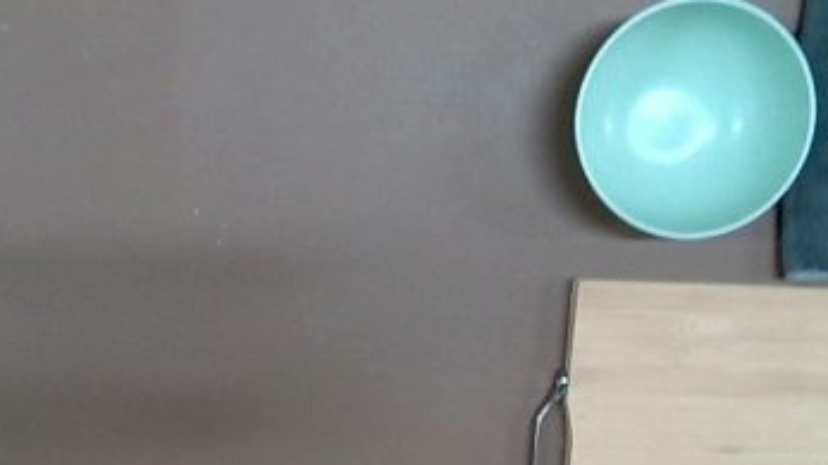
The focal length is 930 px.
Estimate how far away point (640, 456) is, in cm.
59.4
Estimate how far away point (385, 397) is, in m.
0.604
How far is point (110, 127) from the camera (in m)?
0.579
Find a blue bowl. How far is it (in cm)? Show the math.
Pixel: (697, 98)
Edge pixels: (576, 116), (814, 116)
Apparent span = 814 - 576 = 238 px
Real span ≈ 13.0 cm
Distance = focal length * real span / apparent span = 930 * 13.0 / 238 = 50.8 cm
